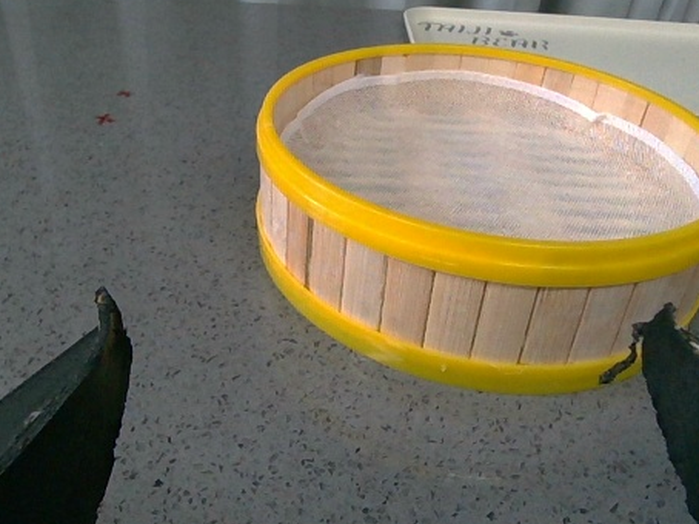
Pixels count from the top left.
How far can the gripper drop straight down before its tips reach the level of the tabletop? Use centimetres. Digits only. 10.8
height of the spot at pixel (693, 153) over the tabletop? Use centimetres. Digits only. 5.2
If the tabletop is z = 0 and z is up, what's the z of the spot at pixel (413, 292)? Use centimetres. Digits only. 3.9
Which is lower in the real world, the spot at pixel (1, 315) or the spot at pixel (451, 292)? spot at pixel (1, 315)
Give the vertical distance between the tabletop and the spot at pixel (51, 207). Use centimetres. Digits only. 0.0
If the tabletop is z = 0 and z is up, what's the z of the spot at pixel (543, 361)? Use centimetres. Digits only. 1.6
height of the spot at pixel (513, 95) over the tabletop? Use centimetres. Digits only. 4.3
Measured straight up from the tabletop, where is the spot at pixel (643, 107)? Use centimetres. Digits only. 5.9
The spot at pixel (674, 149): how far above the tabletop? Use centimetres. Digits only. 4.8
